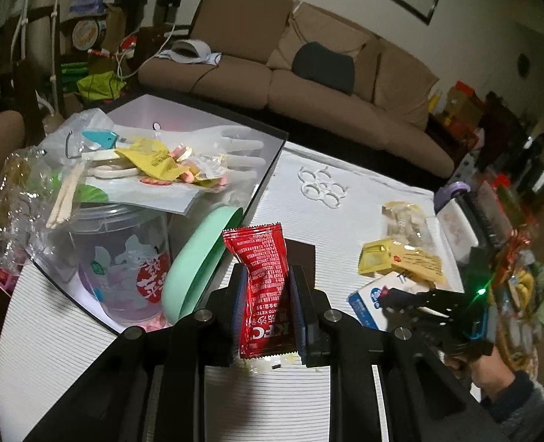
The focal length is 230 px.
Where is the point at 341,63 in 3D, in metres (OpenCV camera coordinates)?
(0.417, -0.930, 1.101)

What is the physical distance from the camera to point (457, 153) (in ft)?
3.745

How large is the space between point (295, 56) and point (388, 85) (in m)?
0.675

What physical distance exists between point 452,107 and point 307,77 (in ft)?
4.840

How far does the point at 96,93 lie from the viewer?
81.6 cm

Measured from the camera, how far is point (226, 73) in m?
0.852

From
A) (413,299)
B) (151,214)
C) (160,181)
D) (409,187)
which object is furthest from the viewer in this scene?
(409,187)

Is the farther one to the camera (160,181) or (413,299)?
(413,299)

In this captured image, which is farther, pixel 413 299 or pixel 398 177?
pixel 398 177

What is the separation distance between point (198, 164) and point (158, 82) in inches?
33.74

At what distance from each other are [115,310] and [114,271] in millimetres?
53

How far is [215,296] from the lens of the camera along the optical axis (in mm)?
92

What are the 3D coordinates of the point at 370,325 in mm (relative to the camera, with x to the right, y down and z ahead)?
(138, 146, 281)

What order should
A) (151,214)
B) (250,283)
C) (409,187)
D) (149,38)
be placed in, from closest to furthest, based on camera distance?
(250,283), (151,214), (409,187), (149,38)

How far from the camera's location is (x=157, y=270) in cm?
17.7

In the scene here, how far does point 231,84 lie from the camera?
83.6 centimetres

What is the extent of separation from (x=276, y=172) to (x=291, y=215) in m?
0.111

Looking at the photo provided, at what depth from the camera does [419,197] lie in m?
0.552

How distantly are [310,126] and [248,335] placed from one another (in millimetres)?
1009

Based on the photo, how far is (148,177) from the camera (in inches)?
7.19

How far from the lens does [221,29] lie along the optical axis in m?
1.040

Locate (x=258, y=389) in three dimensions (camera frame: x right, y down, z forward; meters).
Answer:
(-0.013, 0.185, 0.205)

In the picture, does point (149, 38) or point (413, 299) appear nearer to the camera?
point (413, 299)
